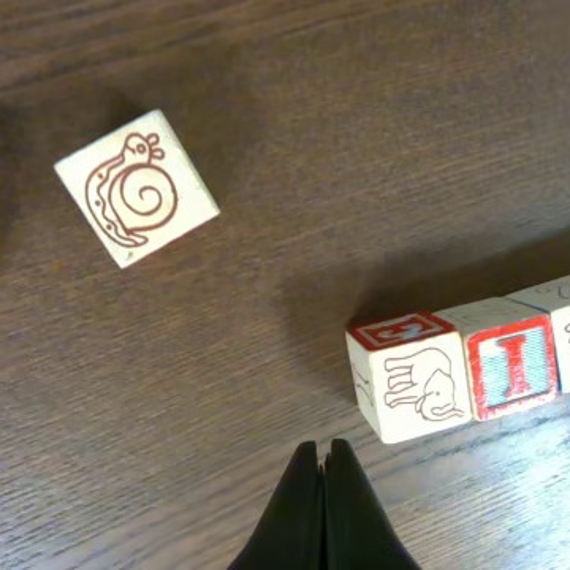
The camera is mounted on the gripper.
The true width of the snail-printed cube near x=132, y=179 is 0.030 m.
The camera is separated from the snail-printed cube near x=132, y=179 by 0.130 m.
